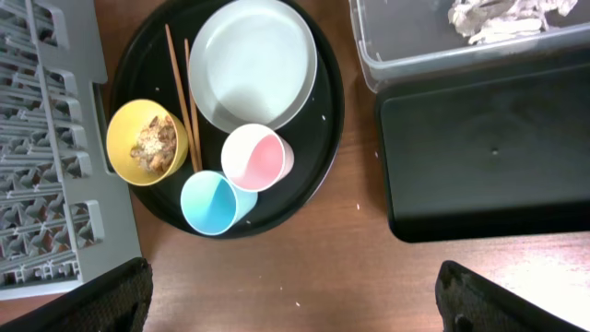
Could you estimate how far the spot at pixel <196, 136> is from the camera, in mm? Depth: 442 millimeters.
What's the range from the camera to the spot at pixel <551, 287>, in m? 0.35 meters, roughly.
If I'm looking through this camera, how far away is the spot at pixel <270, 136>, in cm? Roughly 34 centimeters from the viewpoint.
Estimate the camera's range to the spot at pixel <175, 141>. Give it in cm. That's 42 centimeters.
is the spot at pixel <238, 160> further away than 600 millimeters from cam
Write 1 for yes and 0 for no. 0
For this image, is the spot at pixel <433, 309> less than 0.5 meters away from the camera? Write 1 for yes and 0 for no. 1
